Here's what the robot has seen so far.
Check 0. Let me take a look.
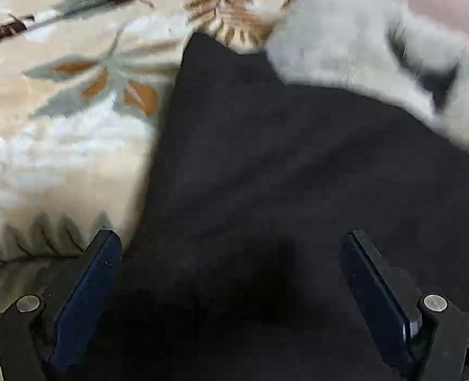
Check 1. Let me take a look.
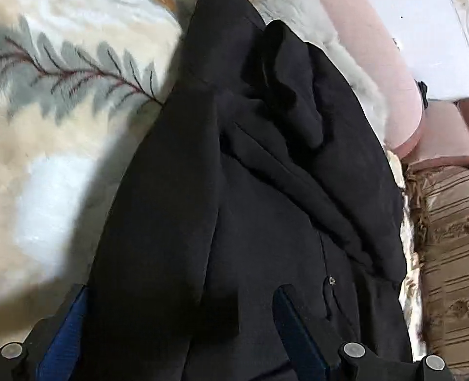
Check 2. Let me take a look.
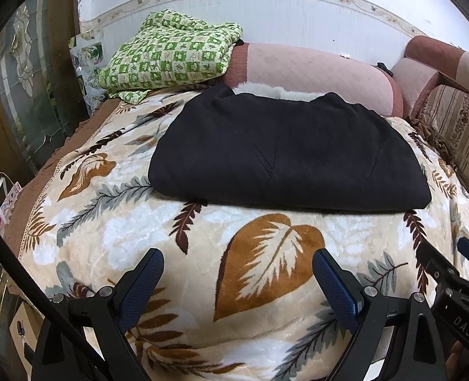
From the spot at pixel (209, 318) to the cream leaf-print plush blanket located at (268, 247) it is 10 centimeters.
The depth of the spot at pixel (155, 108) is 55 centimeters.
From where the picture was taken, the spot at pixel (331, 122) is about 26 centimeters away.
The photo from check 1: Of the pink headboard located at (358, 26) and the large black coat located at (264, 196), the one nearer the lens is the large black coat.
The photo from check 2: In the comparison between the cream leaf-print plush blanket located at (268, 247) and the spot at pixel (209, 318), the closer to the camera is the spot at pixel (209, 318).
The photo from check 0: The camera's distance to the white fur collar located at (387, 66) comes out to 27 centimeters.
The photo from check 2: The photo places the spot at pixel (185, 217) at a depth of 25 centimeters.
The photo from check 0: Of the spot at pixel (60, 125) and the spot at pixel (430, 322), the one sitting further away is the spot at pixel (60, 125).
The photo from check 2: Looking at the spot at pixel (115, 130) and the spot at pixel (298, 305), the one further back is the spot at pixel (115, 130).
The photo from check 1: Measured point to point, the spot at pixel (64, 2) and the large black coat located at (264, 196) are 20 centimeters apart.
